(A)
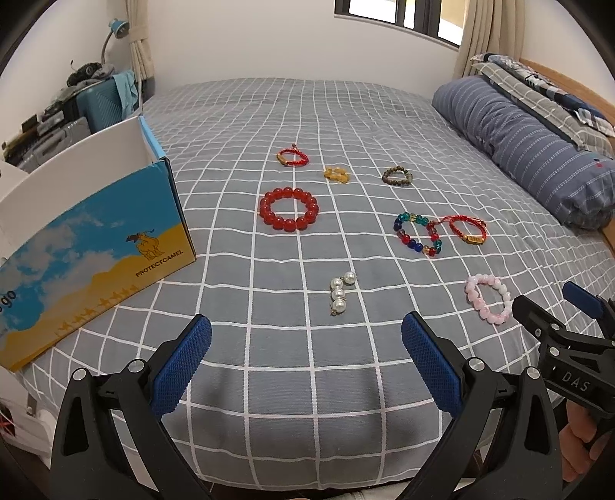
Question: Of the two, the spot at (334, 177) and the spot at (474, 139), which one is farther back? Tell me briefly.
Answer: The spot at (474, 139), it's more distant.

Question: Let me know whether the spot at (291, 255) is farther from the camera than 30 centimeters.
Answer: No.

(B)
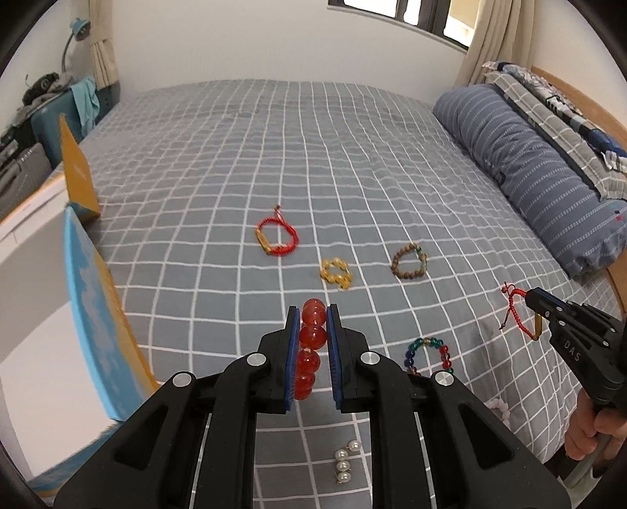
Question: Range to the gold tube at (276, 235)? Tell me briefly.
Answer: Roughly 32.6 centimeters from the viewpoint.

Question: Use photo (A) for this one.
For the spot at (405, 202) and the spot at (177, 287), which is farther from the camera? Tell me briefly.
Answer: The spot at (405, 202) is more distant.

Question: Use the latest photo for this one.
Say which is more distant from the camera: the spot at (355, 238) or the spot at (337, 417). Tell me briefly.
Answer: The spot at (355, 238), I'd say.

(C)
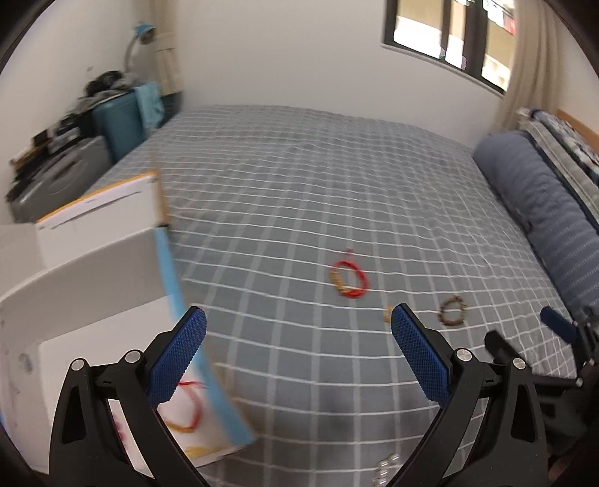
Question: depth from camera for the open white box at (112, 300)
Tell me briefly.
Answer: Looks like 23.2 centimeters.

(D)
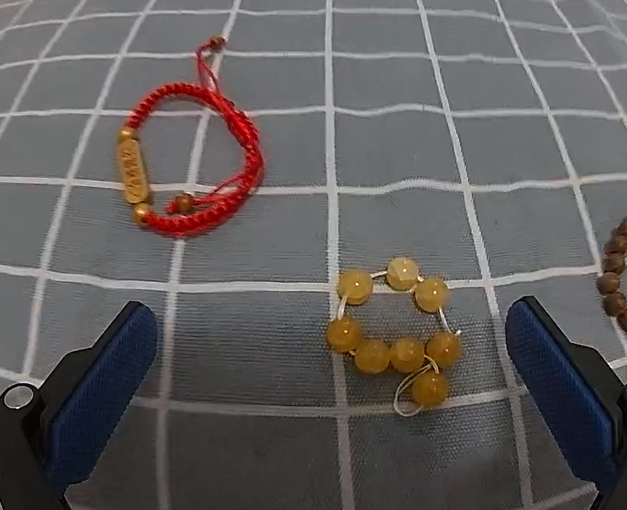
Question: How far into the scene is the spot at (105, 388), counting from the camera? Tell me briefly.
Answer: 8.6 centimeters.

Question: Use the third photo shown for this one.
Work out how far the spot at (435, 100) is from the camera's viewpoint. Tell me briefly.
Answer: Close to 78.4 centimeters.

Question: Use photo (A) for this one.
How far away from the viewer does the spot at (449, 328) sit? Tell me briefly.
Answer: Maybe 18.3 centimeters.

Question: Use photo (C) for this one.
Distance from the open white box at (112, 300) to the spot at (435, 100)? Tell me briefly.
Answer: Straight line: 130.7 centimeters.

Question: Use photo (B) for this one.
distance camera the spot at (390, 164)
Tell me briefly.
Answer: 53.7 centimeters, roughly.

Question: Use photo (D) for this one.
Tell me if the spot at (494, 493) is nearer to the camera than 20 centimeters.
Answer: Yes.

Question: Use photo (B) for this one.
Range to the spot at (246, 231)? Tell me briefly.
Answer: About 32.4 centimeters from the camera.

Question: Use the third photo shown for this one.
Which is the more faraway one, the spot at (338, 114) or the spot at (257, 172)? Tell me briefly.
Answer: The spot at (338, 114), by depth.

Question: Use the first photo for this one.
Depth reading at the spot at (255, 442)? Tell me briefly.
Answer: I'd say 12.2 centimeters.

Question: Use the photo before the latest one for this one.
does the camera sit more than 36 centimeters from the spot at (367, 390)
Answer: No.

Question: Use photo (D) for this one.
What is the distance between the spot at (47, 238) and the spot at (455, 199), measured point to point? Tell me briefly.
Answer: I get 14.7 centimeters.

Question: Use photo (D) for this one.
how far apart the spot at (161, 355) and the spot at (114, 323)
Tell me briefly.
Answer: It's about 2.4 centimeters.

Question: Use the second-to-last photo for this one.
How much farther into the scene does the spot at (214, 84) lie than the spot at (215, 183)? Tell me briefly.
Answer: Roughly 33.4 centimeters farther from the camera.

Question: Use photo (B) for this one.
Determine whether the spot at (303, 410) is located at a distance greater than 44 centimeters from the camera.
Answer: No.

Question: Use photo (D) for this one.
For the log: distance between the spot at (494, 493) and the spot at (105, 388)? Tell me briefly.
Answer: Just about 10.3 centimeters.

